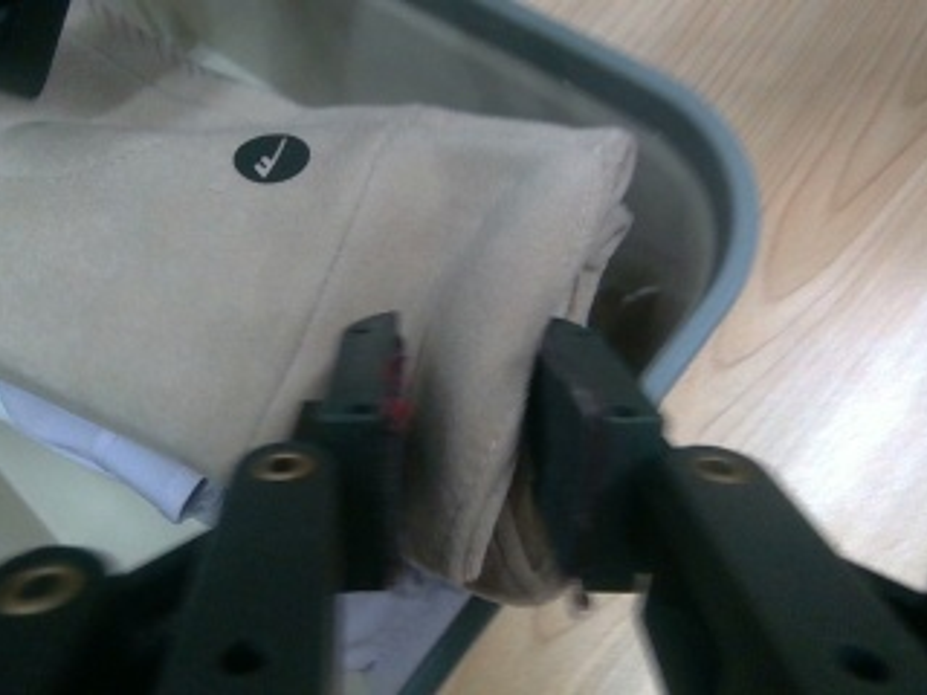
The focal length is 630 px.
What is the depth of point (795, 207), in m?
0.20
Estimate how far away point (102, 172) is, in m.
0.12
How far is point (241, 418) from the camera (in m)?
0.10
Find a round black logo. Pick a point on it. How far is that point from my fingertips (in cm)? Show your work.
Where the fingertips would meet: at (459, 389), depth ≈ 11.4 cm
Round black logo: at (270, 157), depth ≈ 12.2 cm
Ahead = object depth - fingertip depth = 12.2 - 11.4 = 0.8 cm
Right of the fingertips ≈ -3.6 cm
Down from the fingertips ≈ -4.4 cm
Total distance = √(ahead² + right² + down²) = √(0.8² + (-3.6)² + (-4.4)²) = 5.7 cm
